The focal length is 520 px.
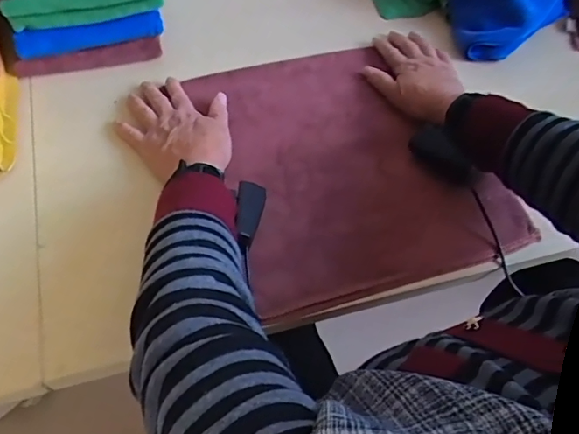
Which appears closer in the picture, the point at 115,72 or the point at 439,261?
the point at 439,261

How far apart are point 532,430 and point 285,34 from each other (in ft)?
2.466

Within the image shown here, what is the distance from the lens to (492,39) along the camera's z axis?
694mm

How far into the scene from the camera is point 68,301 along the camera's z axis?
1.583ft

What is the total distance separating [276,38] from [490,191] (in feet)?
1.494

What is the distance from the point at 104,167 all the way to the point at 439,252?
362mm

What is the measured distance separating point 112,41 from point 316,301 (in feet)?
1.343

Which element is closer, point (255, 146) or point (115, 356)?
point (115, 356)

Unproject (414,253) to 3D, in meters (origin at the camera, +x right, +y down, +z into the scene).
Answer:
(0.127, 0.037, 0.526)

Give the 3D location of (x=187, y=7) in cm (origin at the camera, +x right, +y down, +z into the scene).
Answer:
(-17.2, -35.4, 87.4)

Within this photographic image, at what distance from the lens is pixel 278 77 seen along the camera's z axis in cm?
64.5

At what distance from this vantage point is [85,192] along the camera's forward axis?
1.767ft

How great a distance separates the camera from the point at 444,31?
0.723 metres

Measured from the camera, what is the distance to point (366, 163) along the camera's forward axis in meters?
0.573

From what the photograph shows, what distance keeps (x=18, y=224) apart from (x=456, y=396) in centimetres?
45.8

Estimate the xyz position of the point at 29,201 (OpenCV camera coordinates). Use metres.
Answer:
(-0.270, -0.016, 0.537)

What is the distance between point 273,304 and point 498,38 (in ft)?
1.591

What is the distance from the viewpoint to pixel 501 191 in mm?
568

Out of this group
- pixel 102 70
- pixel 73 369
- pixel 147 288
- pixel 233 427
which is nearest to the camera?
pixel 233 427

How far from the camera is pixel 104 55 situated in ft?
2.082

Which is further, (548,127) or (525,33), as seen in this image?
(525,33)

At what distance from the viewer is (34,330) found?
46.5cm

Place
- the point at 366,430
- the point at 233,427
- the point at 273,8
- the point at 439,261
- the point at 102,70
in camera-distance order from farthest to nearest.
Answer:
1. the point at 273,8
2. the point at 102,70
3. the point at 439,261
4. the point at 233,427
5. the point at 366,430
